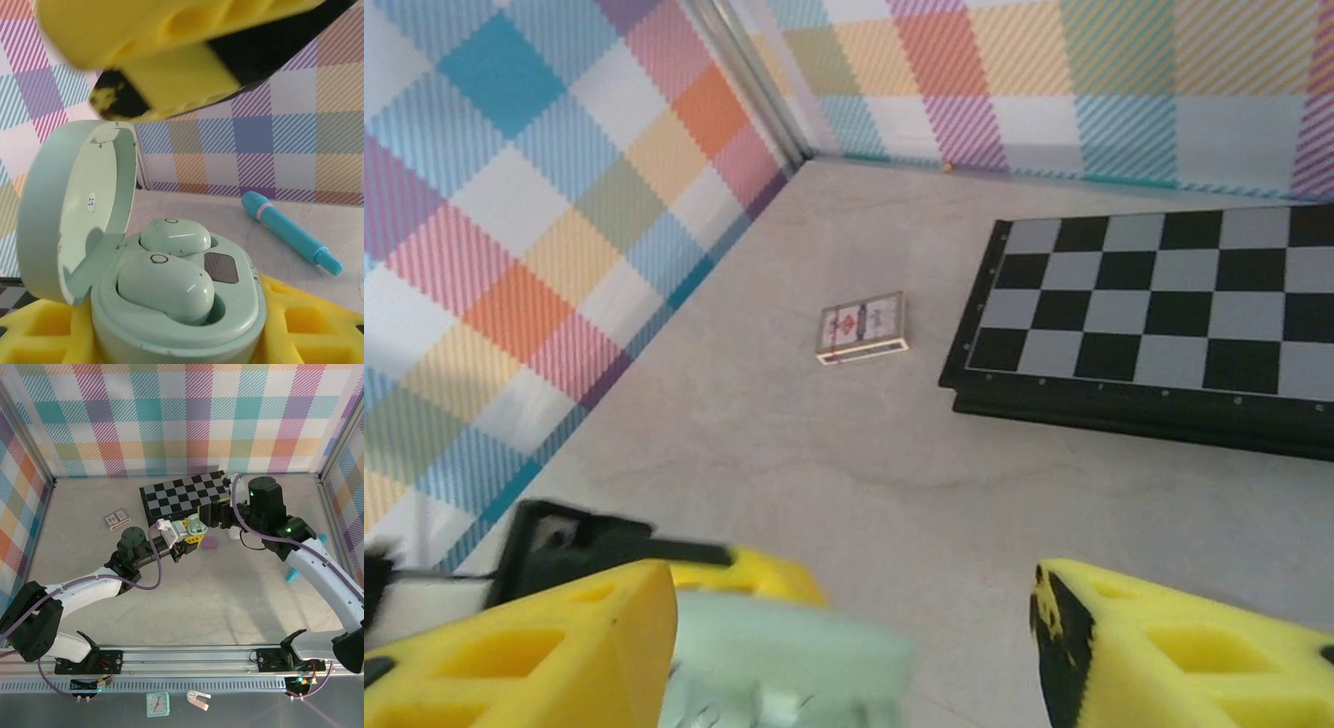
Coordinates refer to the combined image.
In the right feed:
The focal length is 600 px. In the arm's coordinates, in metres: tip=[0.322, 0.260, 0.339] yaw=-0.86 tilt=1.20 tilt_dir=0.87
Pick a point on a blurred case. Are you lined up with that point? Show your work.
Blurred case: pixel (789, 668)
Going straight down, the gripper lands at: (894, 627)
Error right in the picture ≈ -0.018 m
Error up in the picture ≈ -0.006 m
Picture right, in the arm's axes = (cos(yaw), sin(yaw)) = (cos(-0.86), sin(-0.86)) = (0.652, -0.758)
Picture up, in the arm's axes = (-sin(yaw), cos(yaw)) = (0.758, 0.652)
Move = error right × picture right + error up × picture up = -0.018 × (0.652, -0.758) + (-0.006) × (0.758, 0.652) = (-0.016, 0.010) m
Goal = tip + move = (0.322, 0.260) + (-0.016, 0.010) = (0.306, 0.270) m
Distance to move = √((-0.016)² + 0.010²) = 0.019 m
Lined up (within 0.02 m)? 0.019 < 0.02, so yes
